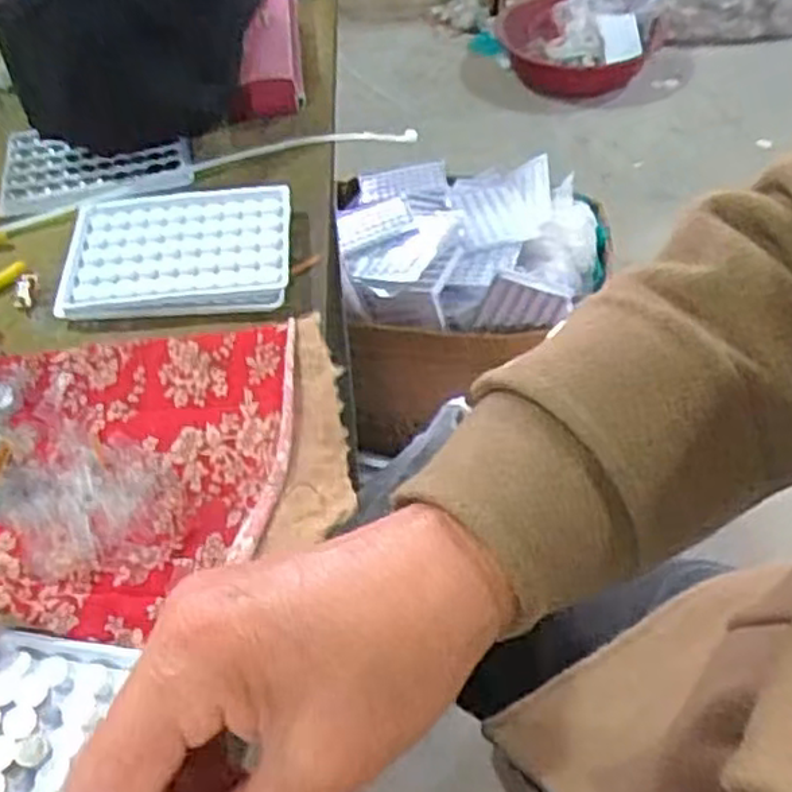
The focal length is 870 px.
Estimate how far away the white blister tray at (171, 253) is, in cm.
50.7
